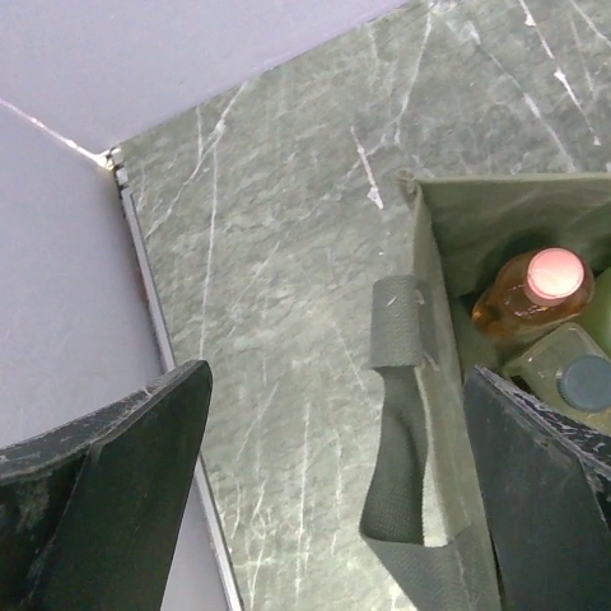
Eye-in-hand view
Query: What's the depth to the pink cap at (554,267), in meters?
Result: About 0.293 m
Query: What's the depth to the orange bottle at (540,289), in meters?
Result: About 0.295 m
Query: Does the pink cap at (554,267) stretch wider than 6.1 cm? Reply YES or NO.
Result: NO
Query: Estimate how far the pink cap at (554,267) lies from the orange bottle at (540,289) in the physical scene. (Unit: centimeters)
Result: About 1.5 cm
